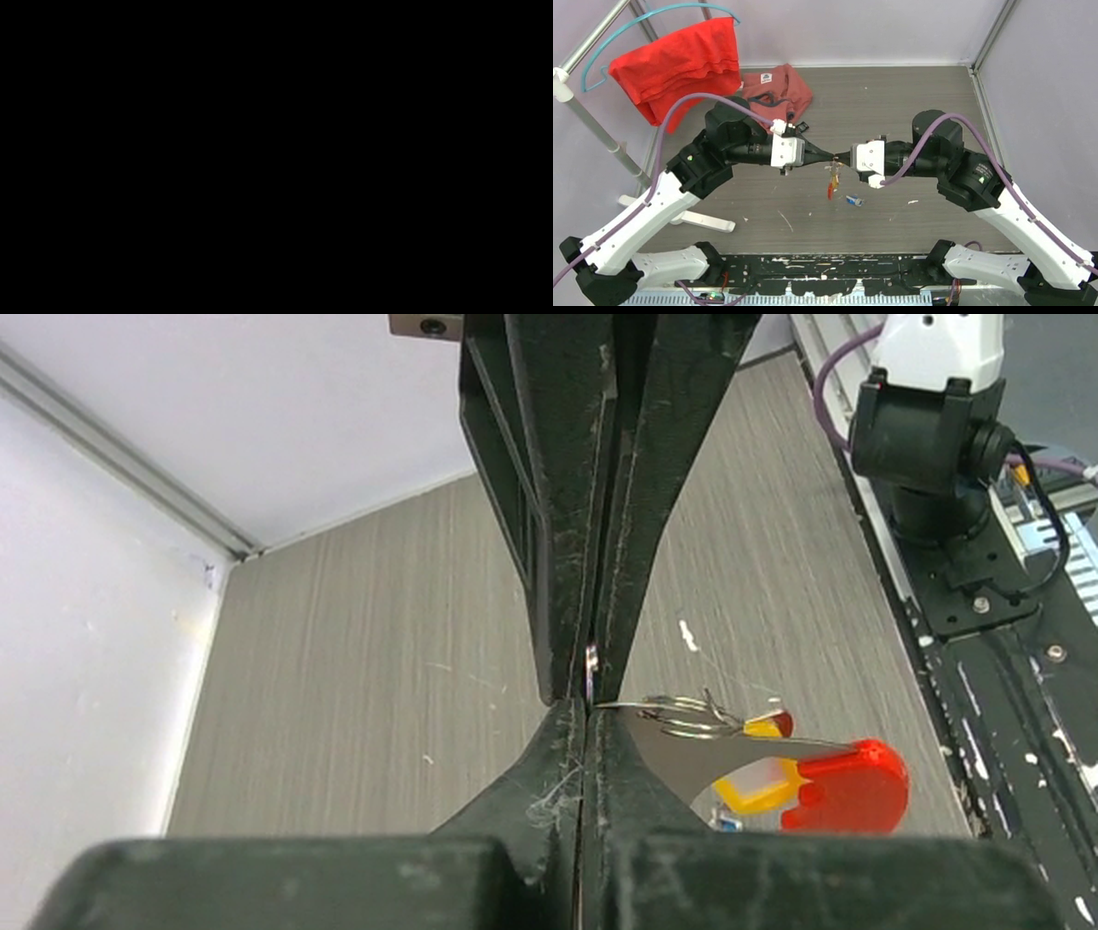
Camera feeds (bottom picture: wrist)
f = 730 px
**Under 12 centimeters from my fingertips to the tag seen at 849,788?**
yes

